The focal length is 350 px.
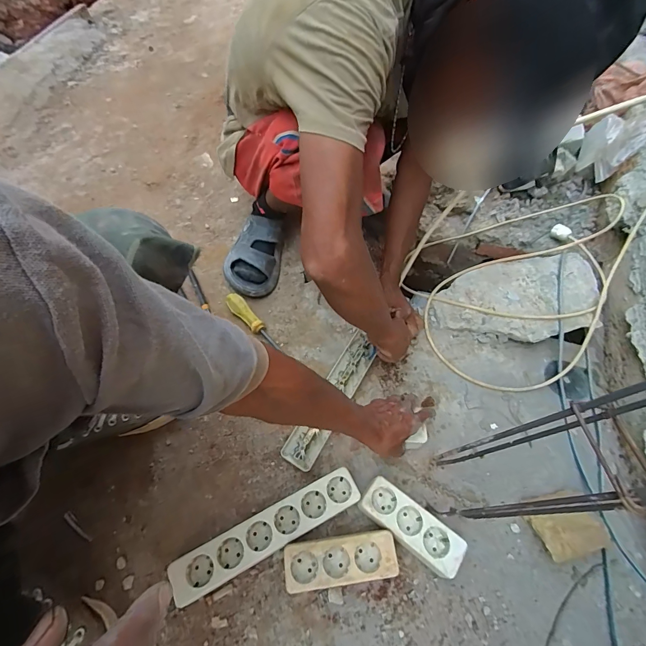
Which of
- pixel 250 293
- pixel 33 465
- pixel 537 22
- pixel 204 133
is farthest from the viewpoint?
pixel 204 133

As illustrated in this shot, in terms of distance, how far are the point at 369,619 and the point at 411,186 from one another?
2.333 ft

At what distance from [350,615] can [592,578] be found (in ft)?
1.192

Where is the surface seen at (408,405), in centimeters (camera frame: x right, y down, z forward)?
(13.3, 12.8, 55.3)

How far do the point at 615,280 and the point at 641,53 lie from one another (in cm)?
87.6

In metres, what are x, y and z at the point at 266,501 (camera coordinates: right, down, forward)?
(-0.091, 0.286, 0.567)

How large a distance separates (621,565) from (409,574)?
0.324 metres

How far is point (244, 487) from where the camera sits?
0.577m

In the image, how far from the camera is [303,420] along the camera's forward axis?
1.318 feet

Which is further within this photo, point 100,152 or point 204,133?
point 204,133

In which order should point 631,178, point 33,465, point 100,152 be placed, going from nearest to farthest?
point 33,465, point 631,178, point 100,152

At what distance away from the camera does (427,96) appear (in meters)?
0.476

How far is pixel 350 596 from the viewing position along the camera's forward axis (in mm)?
506

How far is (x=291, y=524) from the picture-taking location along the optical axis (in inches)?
21.27

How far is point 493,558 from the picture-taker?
53.8 cm

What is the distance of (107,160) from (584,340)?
126.2 cm

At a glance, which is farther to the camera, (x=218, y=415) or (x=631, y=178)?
(x=631, y=178)

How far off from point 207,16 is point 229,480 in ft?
6.143

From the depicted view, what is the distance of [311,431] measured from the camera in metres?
0.608

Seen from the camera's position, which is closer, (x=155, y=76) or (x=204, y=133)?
(x=204, y=133)

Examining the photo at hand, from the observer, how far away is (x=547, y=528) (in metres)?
0.528

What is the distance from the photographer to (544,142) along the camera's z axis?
443 mm

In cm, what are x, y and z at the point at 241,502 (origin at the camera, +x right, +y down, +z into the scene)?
(-13.0, 28.7, 56.6)
